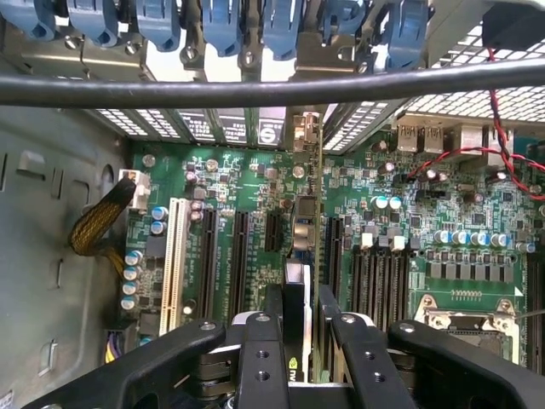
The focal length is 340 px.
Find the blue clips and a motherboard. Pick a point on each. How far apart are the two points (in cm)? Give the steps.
Blue clips: pixel (221, 26), depth ~ 10.5 cm
Motherboard: pixel (425, 212), depth ~ 23.0 cm
Difference across the image ~ 13.6 cm
Depth difference = 23.0 - 10.5 = 12.5 cm
Total distance = sqrt(difference across the image**2 + depth difference**2) = sqrt(13.6**2 + 12.5**2) = 18.5 cm
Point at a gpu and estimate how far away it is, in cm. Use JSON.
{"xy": [305, 225], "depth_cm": 15.7}
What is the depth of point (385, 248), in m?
0.211
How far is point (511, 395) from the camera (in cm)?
7.2
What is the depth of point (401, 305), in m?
0.221
